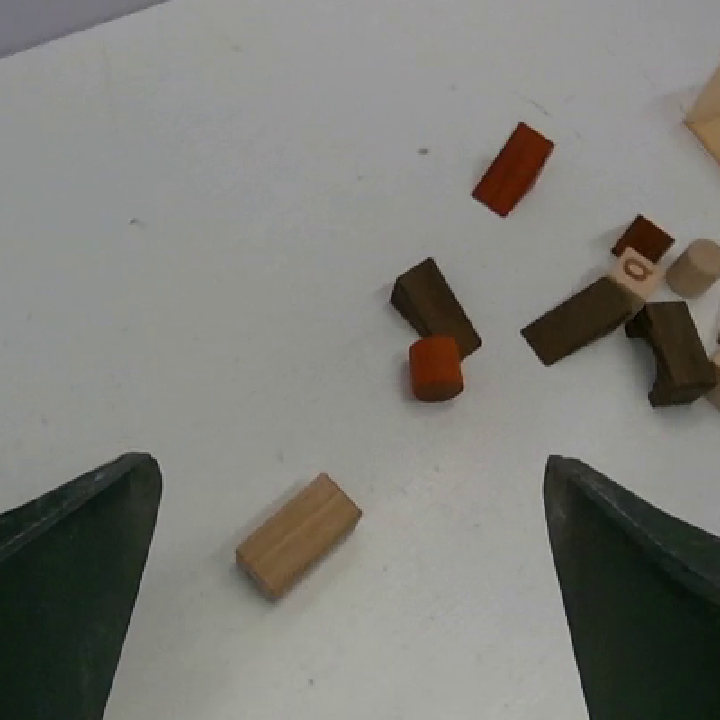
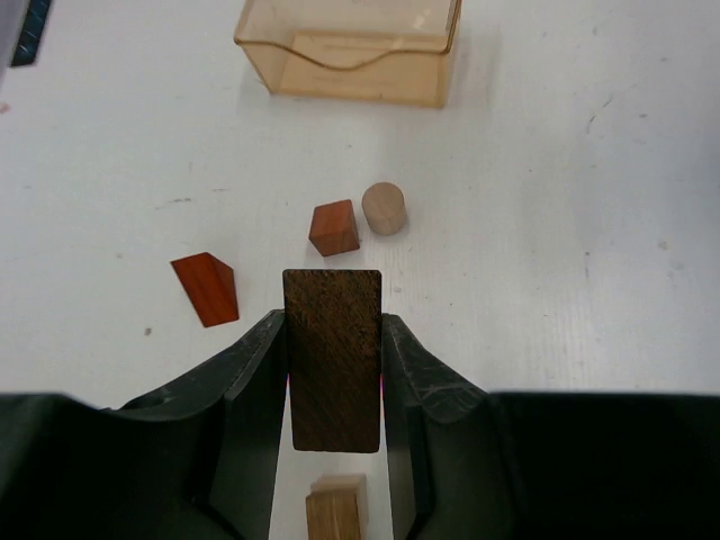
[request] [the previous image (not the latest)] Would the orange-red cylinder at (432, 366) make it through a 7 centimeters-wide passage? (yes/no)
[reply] yes
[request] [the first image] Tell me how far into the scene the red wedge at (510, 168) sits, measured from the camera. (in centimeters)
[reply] The camera is 48.2 centimeters from the red wedge at (510, 168).
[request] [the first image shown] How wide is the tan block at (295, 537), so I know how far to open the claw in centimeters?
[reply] Looks like 3.3 centimeters.
